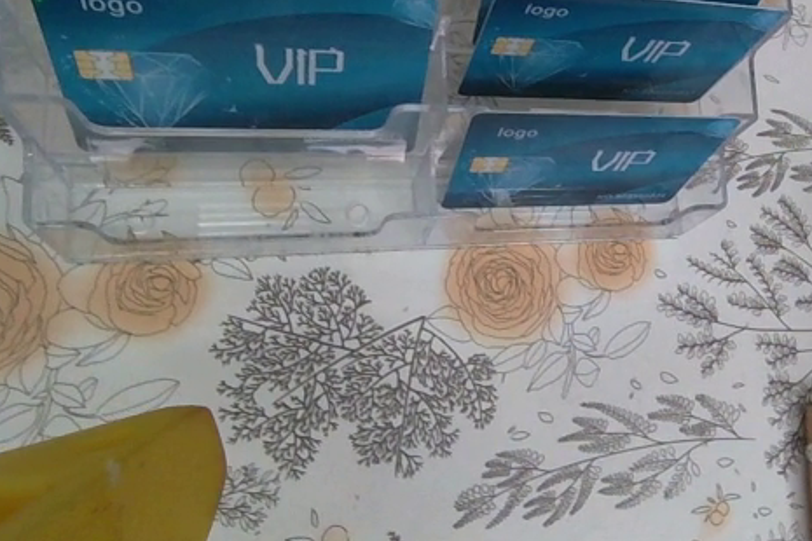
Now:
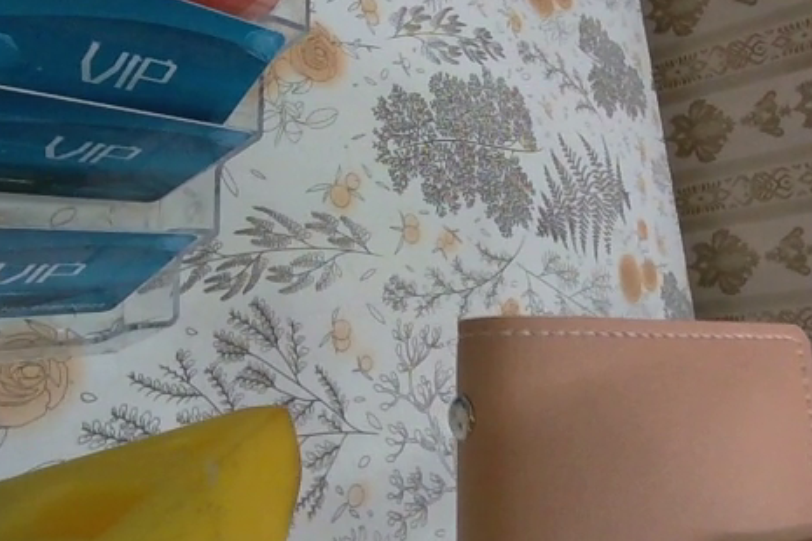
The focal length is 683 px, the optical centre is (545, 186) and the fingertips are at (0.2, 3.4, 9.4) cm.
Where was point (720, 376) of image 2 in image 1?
out of view
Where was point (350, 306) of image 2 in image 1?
out of view
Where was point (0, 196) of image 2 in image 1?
[591, 102]
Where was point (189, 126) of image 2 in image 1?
[731, 11]
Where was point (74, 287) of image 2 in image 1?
[645, 175]
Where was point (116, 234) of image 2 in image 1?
[678, 120]
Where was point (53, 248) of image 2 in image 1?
[635, 135]
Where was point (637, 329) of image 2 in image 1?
out of view
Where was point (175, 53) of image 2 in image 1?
out of view
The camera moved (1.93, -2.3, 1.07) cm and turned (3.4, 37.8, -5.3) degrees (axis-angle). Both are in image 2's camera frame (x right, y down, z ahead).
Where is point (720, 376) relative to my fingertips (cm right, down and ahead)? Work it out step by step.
In image 1: out of view, so can't triangulate
Depth ~ 12.9 cm
Right of the camera = (x - centre x) * depth / focal length = (720 - 545) * 12.9 / 683 = 3.3 cm
Down from the camera = (y - centre y) * depth / focal length = (376 - 186) * 12.9 / 683 = 3.6 cm
Offset = (right, down, depth) - fingertips = (3.3, 3.6, 12.9) - (0.2, 3.4, 9.4) = (3.1, 0.2, 3.5) cm
Between the fingers? no
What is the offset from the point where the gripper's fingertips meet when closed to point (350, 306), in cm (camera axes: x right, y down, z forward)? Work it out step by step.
In image 1: out of view, so can't triangulate
Depth ~ 30.3 cm
Right of the camera = (x - centre x) * depth / focal length = (350 - 545) * 30.3 / 683 = -8.7 cm
Down from the camera = (y - centre y) * depth / focal length = (306 - 186) * 30.3 / 683 = 5.3 cm
Offset = (right, down, depth) - fingertips = (-8.7, 5.3, 30.3) - (0.2, 3.4, 9.4) = (-8.9, 1.9, 20.9) cm
Between the fingers? no
